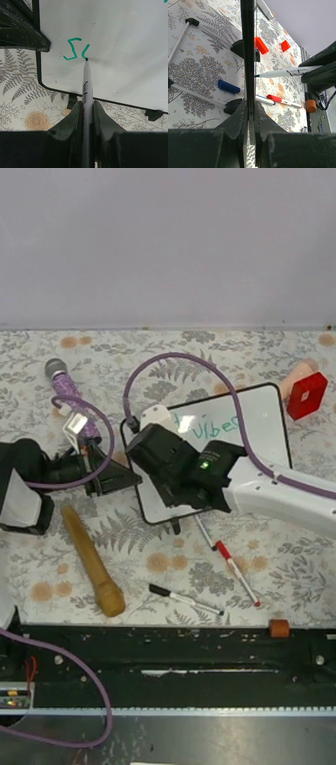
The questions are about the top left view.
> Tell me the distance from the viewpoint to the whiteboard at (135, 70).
18.4 centimetres
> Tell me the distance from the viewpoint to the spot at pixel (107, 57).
17.2 centimetres
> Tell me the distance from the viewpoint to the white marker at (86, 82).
14.9 centimetres
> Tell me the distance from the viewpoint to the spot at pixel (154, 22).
13.0 centimetres
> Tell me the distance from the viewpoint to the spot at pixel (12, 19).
13.4 centimetres
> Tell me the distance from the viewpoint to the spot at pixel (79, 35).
15.1 centimetres
